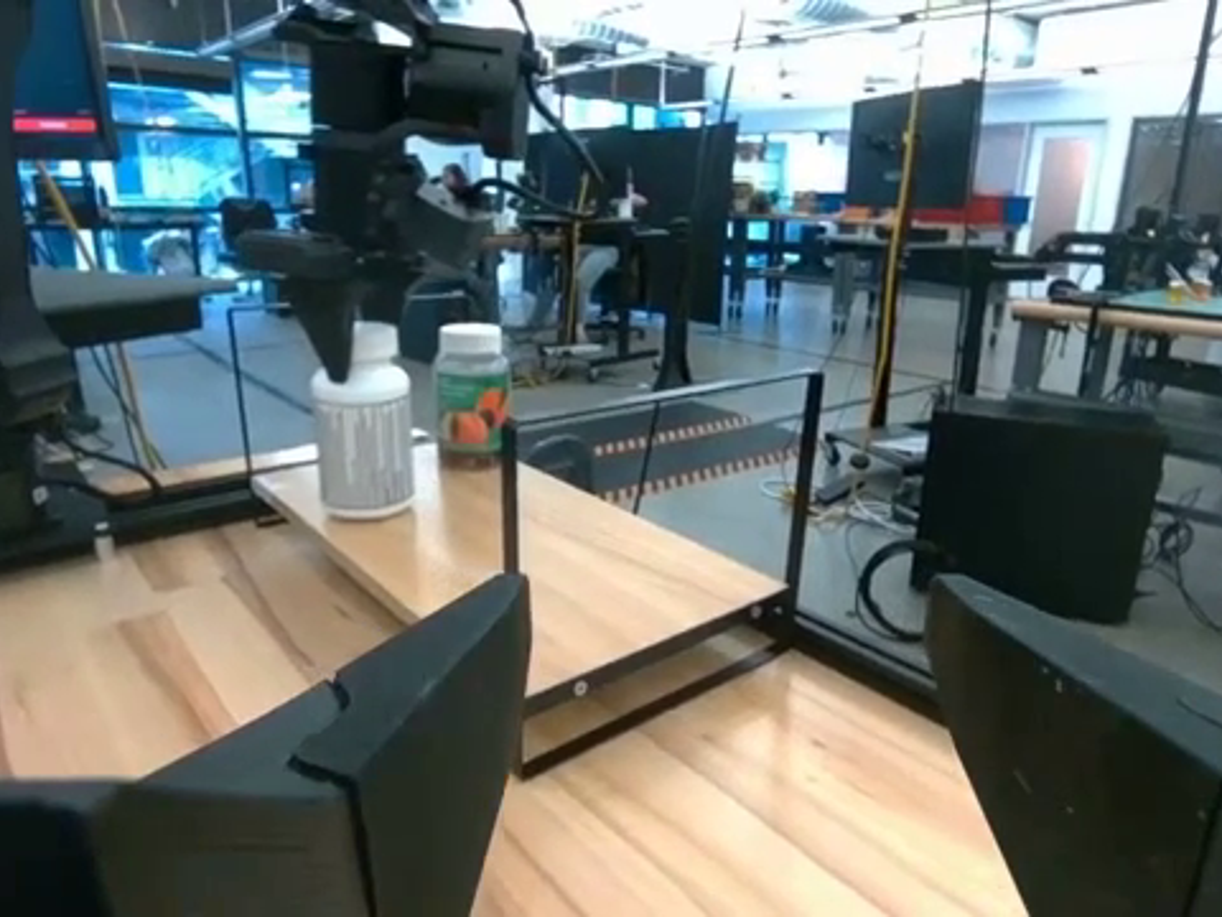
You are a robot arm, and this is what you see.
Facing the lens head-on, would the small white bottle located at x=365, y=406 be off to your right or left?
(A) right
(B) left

(A) right

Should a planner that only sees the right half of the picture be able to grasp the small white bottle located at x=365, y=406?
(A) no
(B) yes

(A) no

